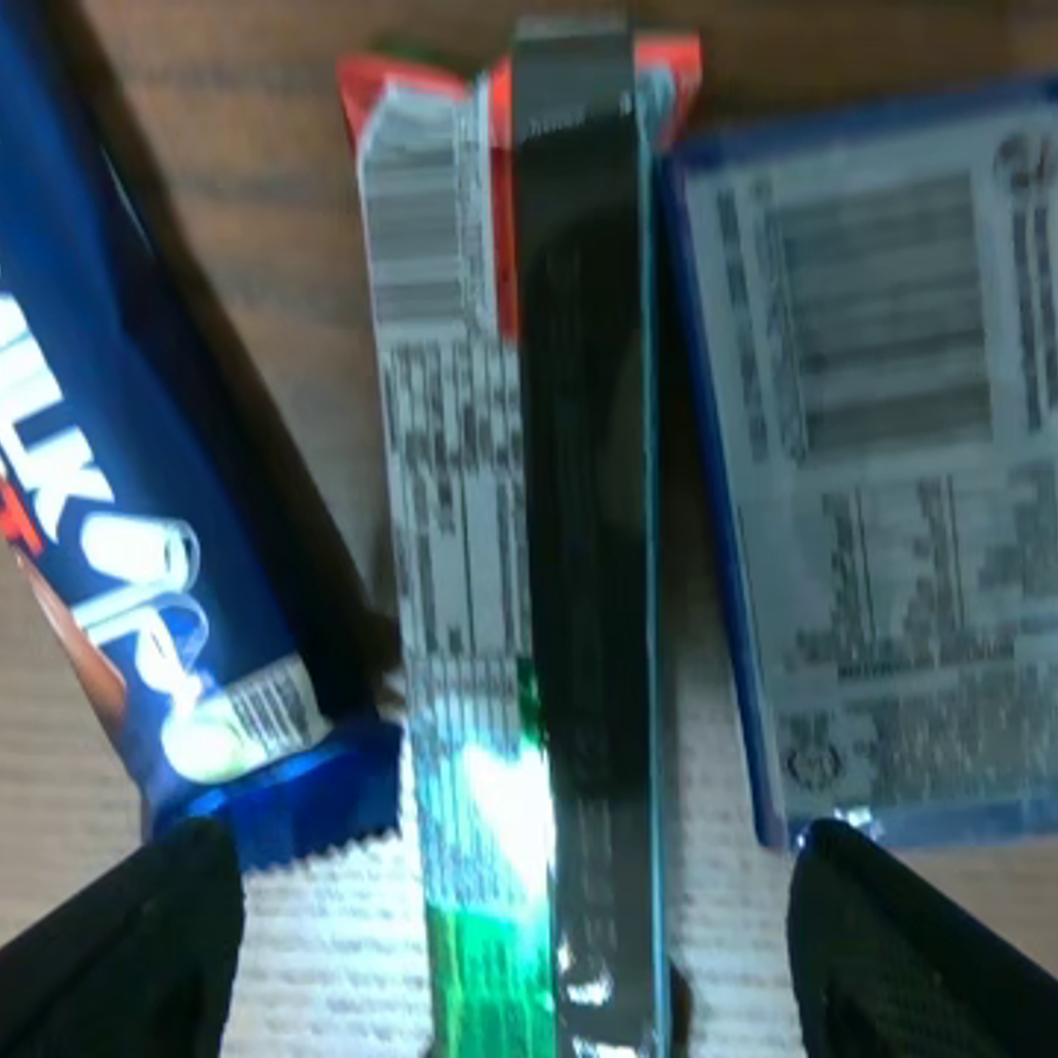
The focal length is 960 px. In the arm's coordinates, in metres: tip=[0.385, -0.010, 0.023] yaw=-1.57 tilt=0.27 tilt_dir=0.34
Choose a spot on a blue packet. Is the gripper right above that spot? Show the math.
Blue packet: at (874, 221)
Spot straight below the gripper: (513, 793)
Gap right in the image ≈ 0.034 m
Gap up in the image ≈ 0.063 m
Image right, in the arm's axes = (cos(yaw), sin(yaw)) = (cos(-1.57), sin(-1.57)) = (0.001, -1.000)
Image up, in the arm's axes = (-sin(yaw), cos(yaw)) = (1.000, 0.001)
Move = gap right · image right + gap up · image up = 0.034 · (0.001, -1.000) + 0.063 · (1.000, 0.001) = (0.063, -0.034) m
New position = tip + move = (0.385, -0.010) + (0.063, -0.034) = (0.448, -0.044) m
Distance to move = √(0.063² + (-0.034)²) = 0.072 m
Lined up (within 0.02 m)? 0.072 ≥ 0.02, so no
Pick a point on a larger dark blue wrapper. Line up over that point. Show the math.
Larger dark blue wrapper: at (1, 236)
Spot straight below the gripper: (513, 793)
Gap right in the image ≈ -0.056 m
Gap up in the image ≈ 0.062 m
Image right, in the arm's axes = (cos(yaw), sin(yaw)) = (cos(-1.57), sin(-1.57)) = (0.001, -1.000)
Image up, in the arm's axes = (-sin(yaw), cos(yaw)) = (1.000, 0.001)
Move = gap right · image right + gap up · image up = -0.056 · (0.001, -1.000) + 0.062 · (1.000, 0.001) = (0.062, 0.056) m
New position = tip + move = (0.385, -0.010) + (0.062, 0.056) = (0.447, 0.046) m
Distance to move = √(0.062² + 0.056²) = 0.084 m
Lined up before the move (within 0.02 m)? 0.084 ≥ 0.02, so no
